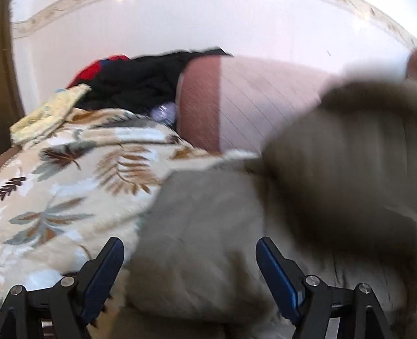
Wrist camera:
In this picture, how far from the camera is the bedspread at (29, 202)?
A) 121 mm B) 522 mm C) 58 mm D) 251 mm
D
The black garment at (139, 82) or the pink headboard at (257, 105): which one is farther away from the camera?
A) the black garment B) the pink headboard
A
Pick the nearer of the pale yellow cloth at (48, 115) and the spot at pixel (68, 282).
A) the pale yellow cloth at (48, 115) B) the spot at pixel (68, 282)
B
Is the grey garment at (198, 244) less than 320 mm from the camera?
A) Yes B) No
A
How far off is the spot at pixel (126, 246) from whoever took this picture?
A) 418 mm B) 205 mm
B
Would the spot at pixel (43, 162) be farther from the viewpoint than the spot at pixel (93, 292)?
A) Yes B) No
A
